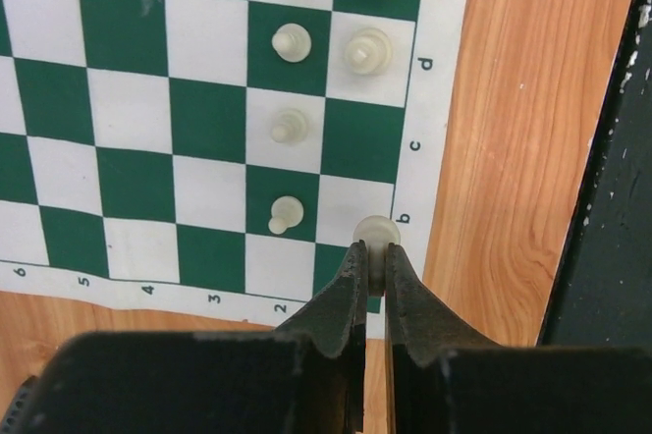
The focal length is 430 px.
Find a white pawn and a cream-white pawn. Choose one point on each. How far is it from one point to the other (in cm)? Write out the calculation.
White pawn: at (287, 207), depth ≈ 21.2 cm
Cream-white pawn: at (367, 53), depth ≈ 18.5 cm
Offset in the image plane ≈ 7.9 cm
Depth offset = 21.2 - 18.5 = 2.7 cm
Distance = sqrt(offset in the image plane^2 + depth offset^2) = sqrt(7.9^2 + 2.7^2) = 8.3 cm
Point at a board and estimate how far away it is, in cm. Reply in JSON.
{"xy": [128, 81], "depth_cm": 19.7}
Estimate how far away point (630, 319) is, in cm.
22.8
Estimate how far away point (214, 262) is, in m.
0.23
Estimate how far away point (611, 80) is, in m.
0.19
